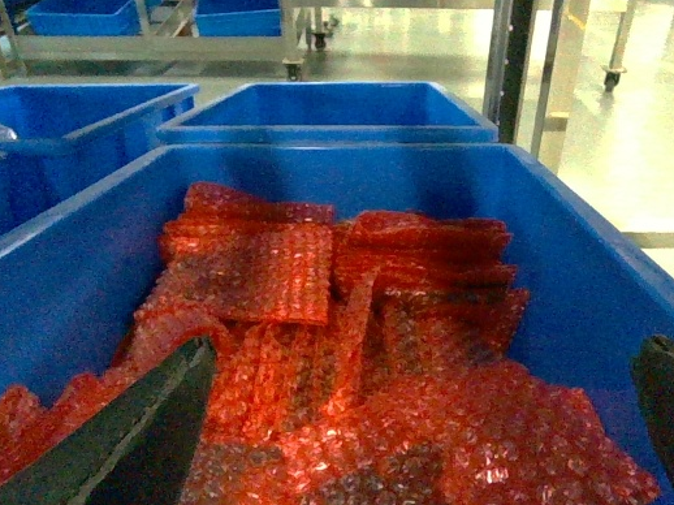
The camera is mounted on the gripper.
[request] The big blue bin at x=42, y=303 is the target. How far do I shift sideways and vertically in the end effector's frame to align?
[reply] Shift 202 millimeters left and 113 millimeters down.
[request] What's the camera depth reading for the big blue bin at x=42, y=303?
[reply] 295 millimeters.
